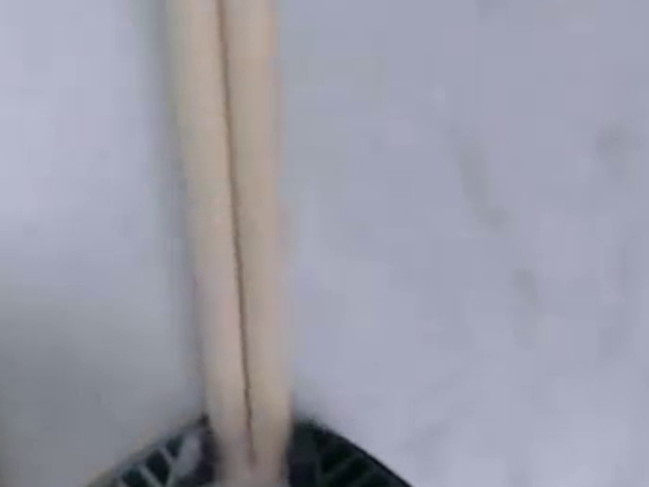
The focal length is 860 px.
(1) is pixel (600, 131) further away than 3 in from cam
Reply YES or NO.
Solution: YES.
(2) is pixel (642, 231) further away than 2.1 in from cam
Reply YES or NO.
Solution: YES.
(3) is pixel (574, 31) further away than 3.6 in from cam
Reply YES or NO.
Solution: YES.
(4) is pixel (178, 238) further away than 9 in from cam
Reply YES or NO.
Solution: NO.
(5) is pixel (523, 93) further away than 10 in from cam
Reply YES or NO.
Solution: NO.
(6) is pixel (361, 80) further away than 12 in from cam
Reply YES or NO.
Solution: NO.
